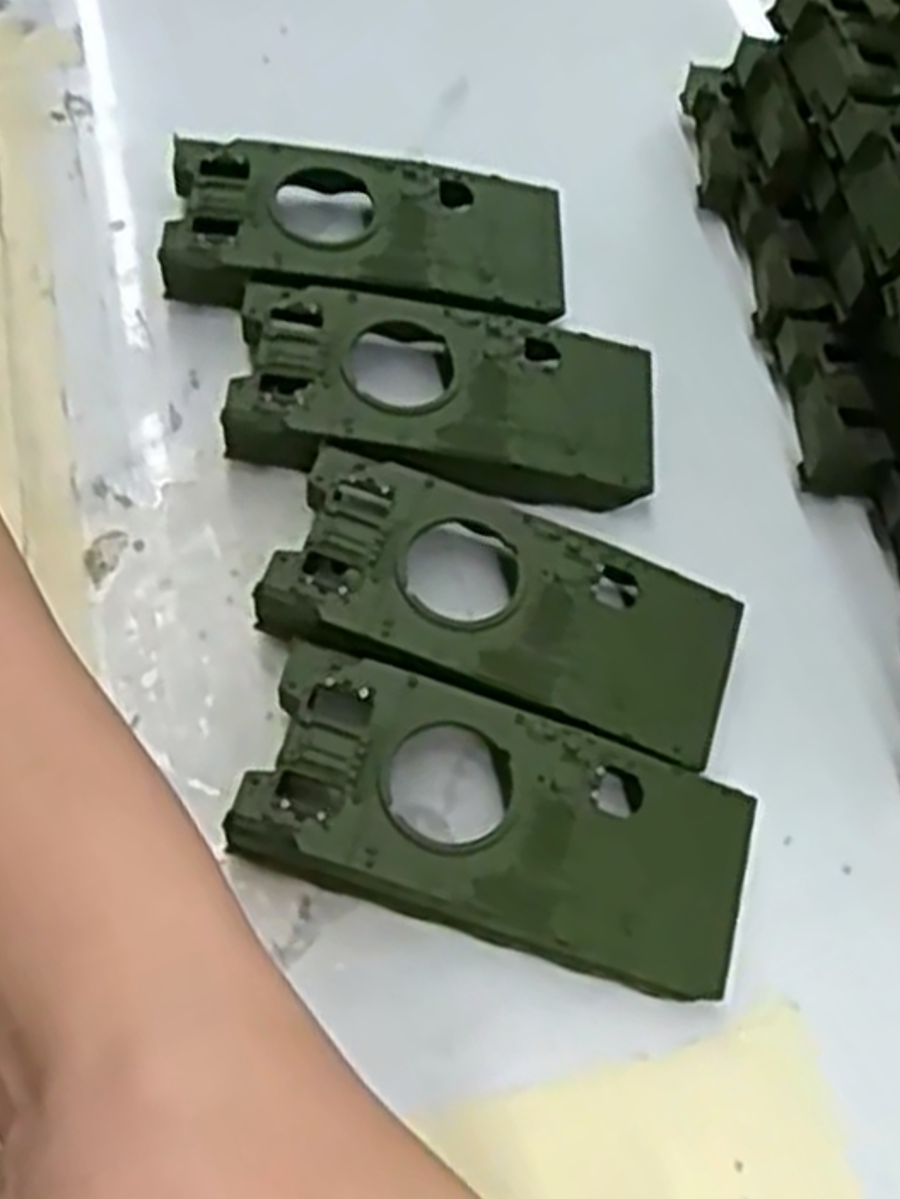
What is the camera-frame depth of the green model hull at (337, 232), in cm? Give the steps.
Edges: (164, 227), (562, 245)
Actual span across the view: about 10.5 cm
Span in pixels = sqrt((562 - 164)^2 + (245 - 227)^2) = 398 px
Focal length: about 1330 px
Distance from the camera = focal length * actual span / span in pixels = 1330 * 10.5 / 398 = 35.1 cm
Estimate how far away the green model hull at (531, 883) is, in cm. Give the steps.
Edges: (242, 780), (734, 942)
Actual span across the view: about 10.8 cm
Span in pixels = sqrt((734 - 242)^2 + (942 - 780)^2) = 518 px
Distance from the camera = focal length * actual span / span in pixels = 1330 * 10.8 / 518 = 27.7 cm
